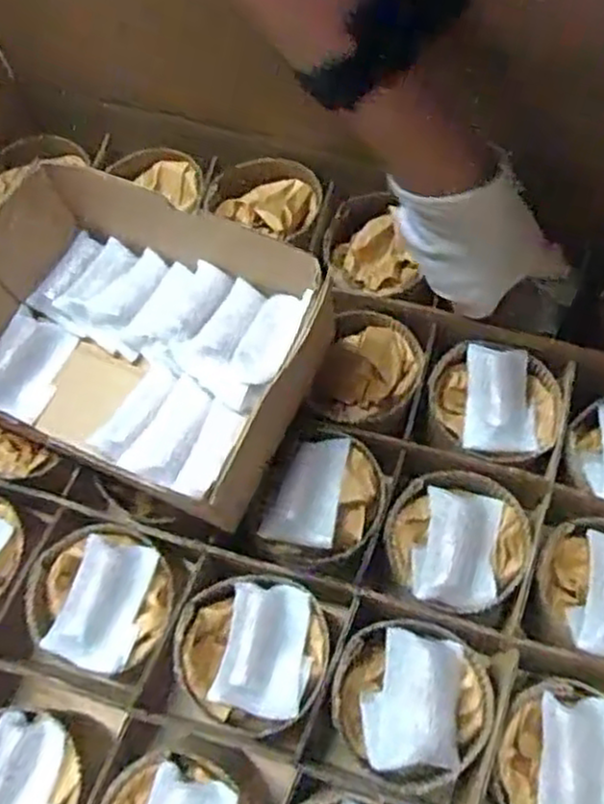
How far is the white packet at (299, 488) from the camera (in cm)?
45.0
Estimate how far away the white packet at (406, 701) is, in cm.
39.9
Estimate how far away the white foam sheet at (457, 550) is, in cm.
43.3
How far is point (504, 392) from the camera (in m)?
0.471
